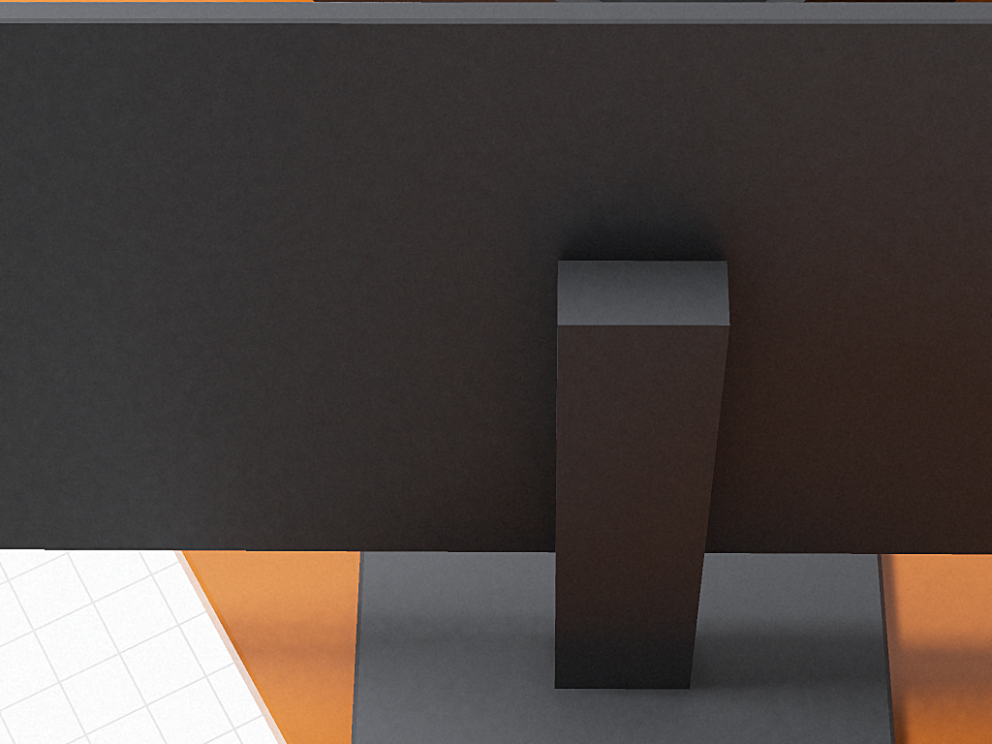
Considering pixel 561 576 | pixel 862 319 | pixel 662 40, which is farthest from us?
pixel 561 576

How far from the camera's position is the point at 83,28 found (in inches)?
29.26

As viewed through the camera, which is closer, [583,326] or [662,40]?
[662,40]

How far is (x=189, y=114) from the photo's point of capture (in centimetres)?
77.7

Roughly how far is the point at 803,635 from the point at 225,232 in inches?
13.89

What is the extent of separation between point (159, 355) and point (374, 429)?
8.7 centimetres

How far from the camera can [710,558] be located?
42.60 inches

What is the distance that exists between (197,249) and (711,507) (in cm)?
24.4

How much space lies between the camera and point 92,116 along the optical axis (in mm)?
778

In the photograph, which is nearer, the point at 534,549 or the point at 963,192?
the point at 963,192

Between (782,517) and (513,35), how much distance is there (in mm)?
302

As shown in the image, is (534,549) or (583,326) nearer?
(583,326)

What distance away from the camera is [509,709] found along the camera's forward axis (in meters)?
1.046

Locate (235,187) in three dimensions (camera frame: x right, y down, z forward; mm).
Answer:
(-82, -58, 807)

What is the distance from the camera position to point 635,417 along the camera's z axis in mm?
870

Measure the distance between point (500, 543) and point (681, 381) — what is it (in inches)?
6.91

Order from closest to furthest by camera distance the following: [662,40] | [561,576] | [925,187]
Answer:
[662,40], [925,187], [561,576]

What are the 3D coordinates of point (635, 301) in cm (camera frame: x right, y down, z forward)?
(4.5, -2.3, 82.7)

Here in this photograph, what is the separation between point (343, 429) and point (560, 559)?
0.097 m

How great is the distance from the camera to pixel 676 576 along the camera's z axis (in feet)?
3.173

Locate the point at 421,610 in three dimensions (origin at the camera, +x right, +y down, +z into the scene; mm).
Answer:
(-31, 99, 1071)

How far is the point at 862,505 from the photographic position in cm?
97.3

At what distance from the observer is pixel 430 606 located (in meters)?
1.072
